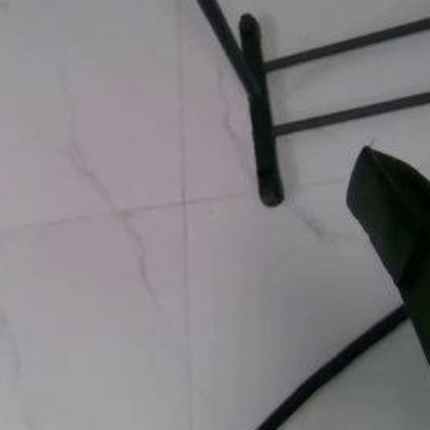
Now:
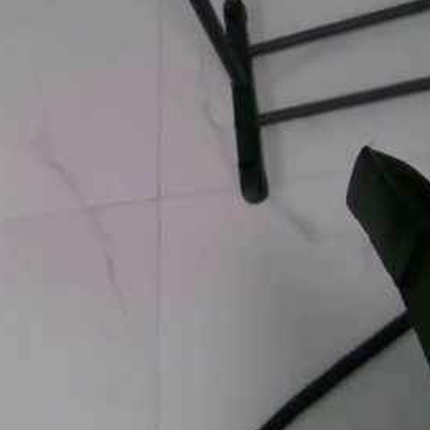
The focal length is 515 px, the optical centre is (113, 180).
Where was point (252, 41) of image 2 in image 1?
[266, 58]
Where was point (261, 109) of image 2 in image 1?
[276, 121]
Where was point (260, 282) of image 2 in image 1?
[278, 278]
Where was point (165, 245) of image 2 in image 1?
[191, 246]
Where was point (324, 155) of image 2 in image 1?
[334, 164]
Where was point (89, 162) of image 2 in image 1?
[117, 169]
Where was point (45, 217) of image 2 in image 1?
[78, 221]
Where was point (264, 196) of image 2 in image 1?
[281, 201]
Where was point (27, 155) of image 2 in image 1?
[59, 163]
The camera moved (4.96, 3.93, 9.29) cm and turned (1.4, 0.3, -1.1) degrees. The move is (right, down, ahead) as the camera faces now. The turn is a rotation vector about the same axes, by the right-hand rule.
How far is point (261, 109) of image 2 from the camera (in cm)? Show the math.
In image 1: (276, 121)
Lens distortion: small
With the camera's turn undone = (276, 121) rotated by (-1.4, -0.3, 1.1) degrees = (274, 137)
Disparity in y = 137 - 109 = 28 px
Pixels from centre = 137 - 180 = -43 px
Depth = (focal length * move down - pixels from centre * move ahead) / disparity = (515 * 3.93 - (-43) * 9.29) / 28 = (2023.95 - (-399.47)) / 28 = 2423.42 / 28 = 86.6 cm
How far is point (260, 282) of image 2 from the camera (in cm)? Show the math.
In image 1: (278, 278)
Lens distortion: small
With the camera's turn undone = (278, 278) rotated by (-1.4, -0.3, 1.1) degrees = (274, 294)
Disparity in x = 274 - 260 = 14 px
Pixels from centre = 274 - 113 = 161 px
Depth = (focal length * move right - pixels from centre * move ahead) / disparity = (515 * 4.96 - 161 * 9.29) / 14 = (2554.4 - 1495.69) / 14 = 1058.71 / 14 = 75.6 cm
